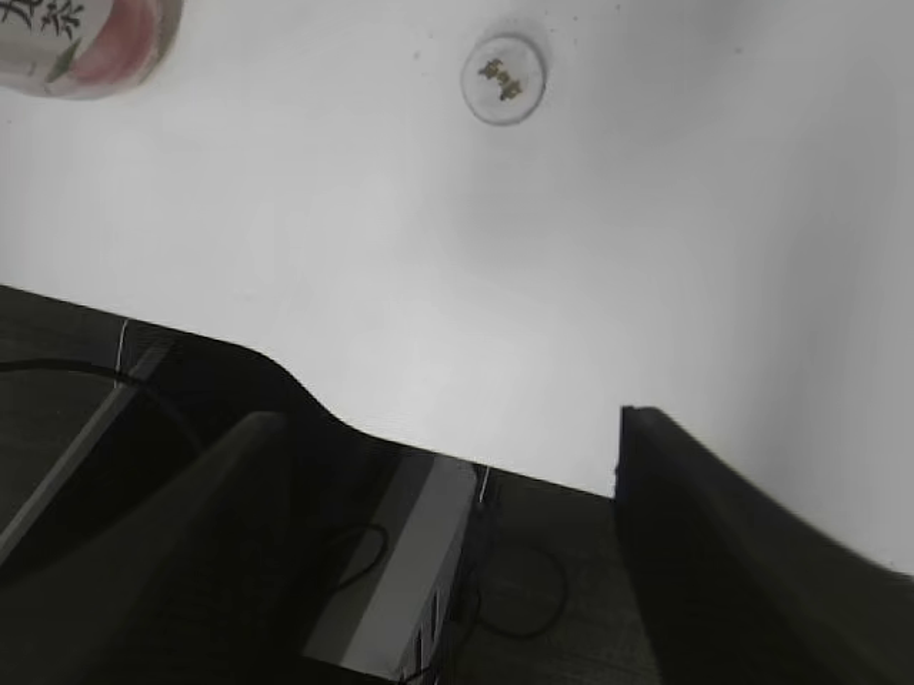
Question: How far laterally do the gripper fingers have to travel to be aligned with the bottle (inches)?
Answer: About 4.7 inches left, I think.

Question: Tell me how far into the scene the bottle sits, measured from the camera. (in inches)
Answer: Looks like 8.7 inches.

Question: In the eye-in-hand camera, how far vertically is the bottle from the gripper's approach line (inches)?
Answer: It's 2.3 inches up.

